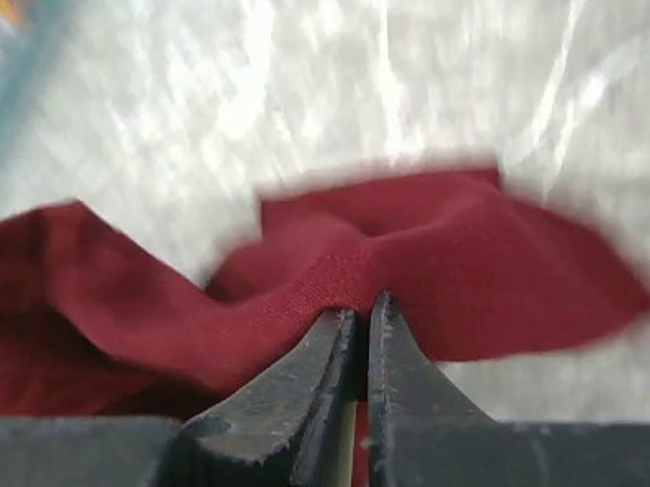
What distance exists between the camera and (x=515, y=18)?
452mm

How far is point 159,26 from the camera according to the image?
1.996ft

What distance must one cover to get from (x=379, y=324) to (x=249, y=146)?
1.381 feet

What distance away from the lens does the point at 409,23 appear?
0.491 meters

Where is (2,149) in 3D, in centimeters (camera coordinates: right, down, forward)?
(-31.4, -9.2, 65.5)

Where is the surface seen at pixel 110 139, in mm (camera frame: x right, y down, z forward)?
(-192, -94, 595)

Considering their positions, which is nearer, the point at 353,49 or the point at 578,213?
the point at 578,213

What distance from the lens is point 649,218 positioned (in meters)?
0.377

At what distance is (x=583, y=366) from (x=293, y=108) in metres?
0.294

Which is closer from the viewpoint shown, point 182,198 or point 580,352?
point 580,352

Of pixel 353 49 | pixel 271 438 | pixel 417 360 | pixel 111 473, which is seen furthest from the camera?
pixel 353 49

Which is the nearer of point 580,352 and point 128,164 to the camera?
point 580,352

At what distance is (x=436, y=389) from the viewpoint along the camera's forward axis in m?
0.088

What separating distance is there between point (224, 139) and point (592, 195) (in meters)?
0.295

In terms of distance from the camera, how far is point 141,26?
61.9 centimetres

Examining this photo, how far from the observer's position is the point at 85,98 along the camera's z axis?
62.4 cm

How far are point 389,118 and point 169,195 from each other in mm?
198

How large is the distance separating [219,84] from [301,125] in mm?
96

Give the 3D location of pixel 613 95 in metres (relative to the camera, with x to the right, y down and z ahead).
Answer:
(0.191, -0.098, 0.406)

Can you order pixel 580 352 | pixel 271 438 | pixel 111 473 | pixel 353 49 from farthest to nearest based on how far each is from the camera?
1. pixel 353 49
2. pixel 580 352
3. pixel 271 438
4. pixel 111 473

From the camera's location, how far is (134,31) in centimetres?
62.1

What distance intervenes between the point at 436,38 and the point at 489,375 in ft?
0.827

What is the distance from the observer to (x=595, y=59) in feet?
1.371
